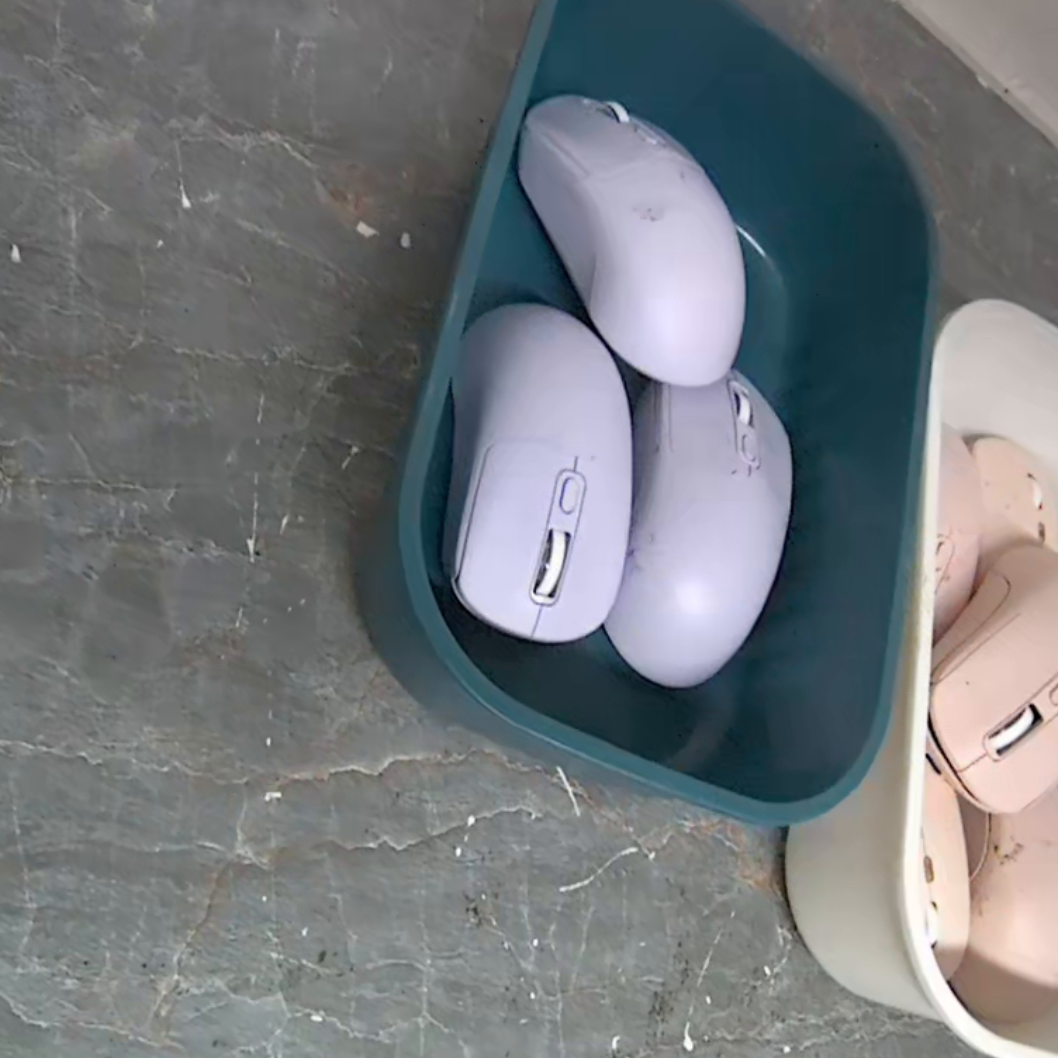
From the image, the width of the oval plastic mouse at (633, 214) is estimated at 0.05m.
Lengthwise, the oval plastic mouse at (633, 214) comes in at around 0.10m.
